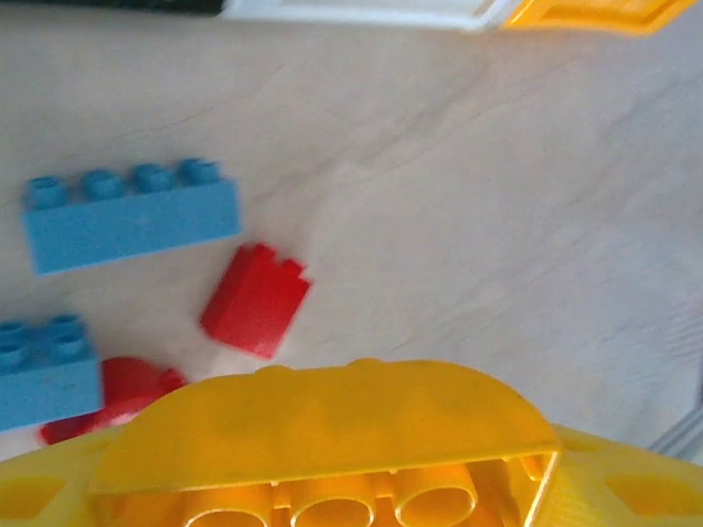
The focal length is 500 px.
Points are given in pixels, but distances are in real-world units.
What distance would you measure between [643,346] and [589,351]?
8.5 cm

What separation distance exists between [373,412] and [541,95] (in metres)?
0.260

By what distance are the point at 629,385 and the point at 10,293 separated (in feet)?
1.544

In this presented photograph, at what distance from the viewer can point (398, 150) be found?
0.784 feet

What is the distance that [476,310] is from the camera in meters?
0.305

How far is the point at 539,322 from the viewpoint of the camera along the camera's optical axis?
1.134 feet

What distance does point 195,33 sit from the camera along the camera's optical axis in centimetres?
17.4

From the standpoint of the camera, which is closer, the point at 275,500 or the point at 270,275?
the point at 275,500

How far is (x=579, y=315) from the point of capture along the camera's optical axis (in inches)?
14.64

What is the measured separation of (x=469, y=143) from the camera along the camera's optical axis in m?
0.263

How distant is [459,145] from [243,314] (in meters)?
0.141

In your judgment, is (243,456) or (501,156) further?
(501,156)

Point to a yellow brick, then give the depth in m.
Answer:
(324, 421), 0.074 m

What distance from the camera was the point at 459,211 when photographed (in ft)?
0.895

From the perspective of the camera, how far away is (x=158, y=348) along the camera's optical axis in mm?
199

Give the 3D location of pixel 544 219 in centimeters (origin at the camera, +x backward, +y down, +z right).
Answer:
(-31.7, -2.8, 12.0)

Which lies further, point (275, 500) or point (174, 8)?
point (174, 8)

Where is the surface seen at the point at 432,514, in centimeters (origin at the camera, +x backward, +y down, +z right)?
(-8.3, 4.1, 1.3)
